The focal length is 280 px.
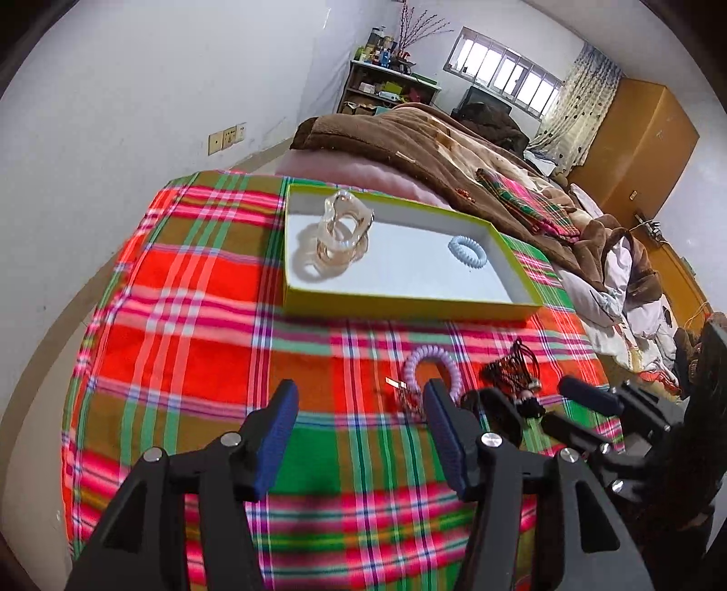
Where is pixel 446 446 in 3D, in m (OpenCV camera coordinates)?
(0.030, 0.046, 0.084)

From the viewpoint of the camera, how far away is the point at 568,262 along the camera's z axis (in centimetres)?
55.0

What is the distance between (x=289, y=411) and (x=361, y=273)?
0.174 metres

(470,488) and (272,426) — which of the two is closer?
(470,488)

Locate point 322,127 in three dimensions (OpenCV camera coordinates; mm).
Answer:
(-72, -361, 458)

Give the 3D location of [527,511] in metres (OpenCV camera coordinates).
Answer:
(0.136, 0.161, 0.152)

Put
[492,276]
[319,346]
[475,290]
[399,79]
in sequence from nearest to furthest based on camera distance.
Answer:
[319,346] → [475,290] → [492,276] → [399,79]

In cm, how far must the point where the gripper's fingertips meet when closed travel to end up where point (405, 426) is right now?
7.6

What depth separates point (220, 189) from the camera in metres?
0.280

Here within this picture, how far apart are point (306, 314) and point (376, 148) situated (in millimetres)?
402

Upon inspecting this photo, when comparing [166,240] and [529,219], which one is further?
[529,219]

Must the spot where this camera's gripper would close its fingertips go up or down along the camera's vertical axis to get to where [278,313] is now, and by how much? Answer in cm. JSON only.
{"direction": "up", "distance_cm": 3.4}

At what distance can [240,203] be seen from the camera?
27.3 cm

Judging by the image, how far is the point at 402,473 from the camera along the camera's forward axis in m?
0.161

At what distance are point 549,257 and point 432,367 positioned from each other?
21.21 inches

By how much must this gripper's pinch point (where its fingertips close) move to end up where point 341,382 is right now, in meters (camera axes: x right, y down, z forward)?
(-0.012, 0.013, 0.059)

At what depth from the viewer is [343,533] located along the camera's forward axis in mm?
127

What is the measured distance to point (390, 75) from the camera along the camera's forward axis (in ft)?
5.510

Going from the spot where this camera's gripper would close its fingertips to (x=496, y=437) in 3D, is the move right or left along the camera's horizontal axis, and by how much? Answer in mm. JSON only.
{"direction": "right", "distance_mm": 44}

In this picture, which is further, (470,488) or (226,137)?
(226,137)

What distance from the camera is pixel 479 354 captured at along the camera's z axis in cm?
24.1

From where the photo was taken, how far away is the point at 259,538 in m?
0.111

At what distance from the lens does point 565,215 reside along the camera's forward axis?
0.800 meters

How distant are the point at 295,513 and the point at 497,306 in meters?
0.241

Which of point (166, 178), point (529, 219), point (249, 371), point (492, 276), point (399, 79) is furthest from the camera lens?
point (399, 79)

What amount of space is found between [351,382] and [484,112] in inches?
96.33

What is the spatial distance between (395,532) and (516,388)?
0.160 metres
